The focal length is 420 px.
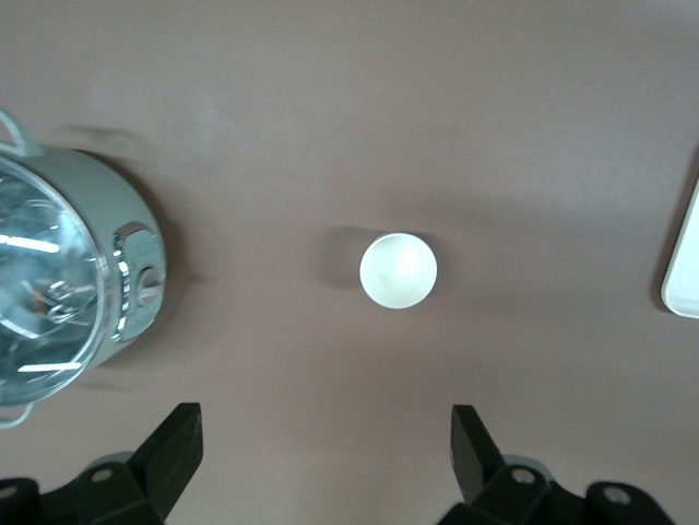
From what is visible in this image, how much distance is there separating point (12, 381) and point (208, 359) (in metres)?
0.195

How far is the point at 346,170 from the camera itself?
483mm

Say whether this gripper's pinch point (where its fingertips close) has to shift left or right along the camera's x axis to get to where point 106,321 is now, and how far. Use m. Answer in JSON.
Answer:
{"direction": "left", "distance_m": 0.218}

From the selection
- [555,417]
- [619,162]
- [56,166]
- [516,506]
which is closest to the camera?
[516,506]

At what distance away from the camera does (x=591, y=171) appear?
0.482m

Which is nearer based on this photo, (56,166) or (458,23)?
(56,166)

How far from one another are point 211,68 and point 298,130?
11.5 cm

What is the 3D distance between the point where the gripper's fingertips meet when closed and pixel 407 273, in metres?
0.291

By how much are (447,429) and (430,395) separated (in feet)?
0.179

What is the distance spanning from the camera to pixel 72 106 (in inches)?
18.45

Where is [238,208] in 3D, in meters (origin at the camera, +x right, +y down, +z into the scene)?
(-0.133, -0.069, 0.493)

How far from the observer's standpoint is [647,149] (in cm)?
47.7

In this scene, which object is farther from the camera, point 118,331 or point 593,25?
point 593,25

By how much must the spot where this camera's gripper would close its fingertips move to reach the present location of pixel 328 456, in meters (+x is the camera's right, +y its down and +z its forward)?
(-0.023, 0.191, 0.401)

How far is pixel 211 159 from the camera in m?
0.481

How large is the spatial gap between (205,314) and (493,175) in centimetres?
38.1

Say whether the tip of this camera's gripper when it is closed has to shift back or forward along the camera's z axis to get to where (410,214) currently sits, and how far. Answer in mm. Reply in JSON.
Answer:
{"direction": "forward", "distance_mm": 330}

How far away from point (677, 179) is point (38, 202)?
27.88 inches

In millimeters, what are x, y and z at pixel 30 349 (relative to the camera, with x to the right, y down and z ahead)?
(-346, 88, 449)

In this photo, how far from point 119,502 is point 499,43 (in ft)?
1.677

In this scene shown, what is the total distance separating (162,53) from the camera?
45.6 cm

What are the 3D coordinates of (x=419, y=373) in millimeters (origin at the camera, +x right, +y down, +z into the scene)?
(85, 135, 538)

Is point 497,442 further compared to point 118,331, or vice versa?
point 497,442

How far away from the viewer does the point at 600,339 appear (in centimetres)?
52.8

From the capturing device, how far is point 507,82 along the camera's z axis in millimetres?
462

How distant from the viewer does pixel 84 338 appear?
44.6 centimetres

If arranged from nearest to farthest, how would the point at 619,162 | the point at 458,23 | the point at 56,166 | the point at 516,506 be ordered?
1. the point at 516,506
2. the point at 56,166
3. the point at 458,23
4. the point at 619,162
